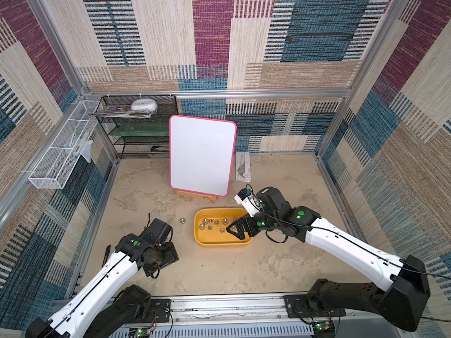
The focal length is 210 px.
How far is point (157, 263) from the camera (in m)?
0.655
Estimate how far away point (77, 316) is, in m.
0.414
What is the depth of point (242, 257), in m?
0.869
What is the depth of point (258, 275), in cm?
82.5
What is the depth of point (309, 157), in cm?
123.4
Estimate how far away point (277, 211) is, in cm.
58.5
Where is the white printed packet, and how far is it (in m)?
(243, 158), 1.204 m
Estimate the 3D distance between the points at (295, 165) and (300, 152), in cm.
12.7
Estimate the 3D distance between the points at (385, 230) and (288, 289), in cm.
43.5
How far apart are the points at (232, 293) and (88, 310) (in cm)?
52.1
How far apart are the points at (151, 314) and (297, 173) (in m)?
0.924
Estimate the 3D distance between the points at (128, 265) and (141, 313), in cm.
27.0
